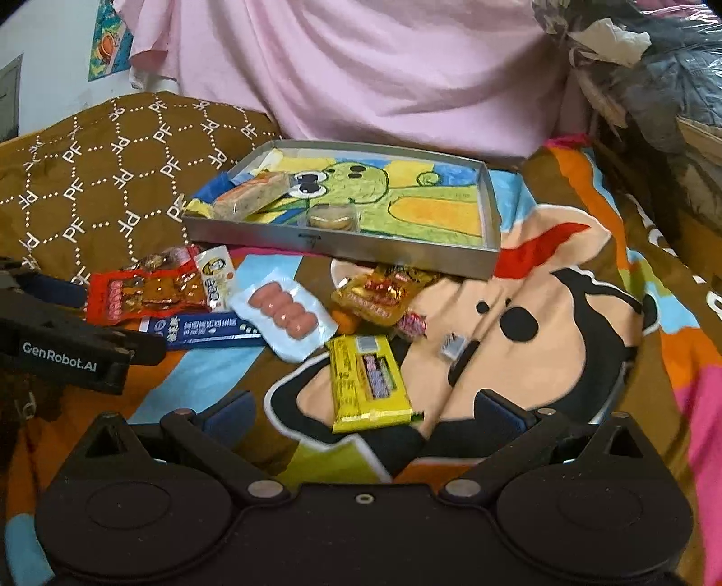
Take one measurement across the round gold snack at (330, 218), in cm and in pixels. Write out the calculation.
Actual span ≈ 5.4 cm
Opposite edges: (307, 218), (358, 218)
Apparent span = 358 - 307 = 51 px
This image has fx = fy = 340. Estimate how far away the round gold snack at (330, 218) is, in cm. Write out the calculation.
Distance = focal length · actual span / apparent span = 340 · 5.4 / 51 = 36.0 cm
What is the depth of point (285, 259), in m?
0.33
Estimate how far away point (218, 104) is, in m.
0.46
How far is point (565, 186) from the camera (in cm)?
36.7
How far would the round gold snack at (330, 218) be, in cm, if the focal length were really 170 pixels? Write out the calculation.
Distance = focal length · actual span / apparent span = 170 · 5.4 / 51 = 18.0 cm
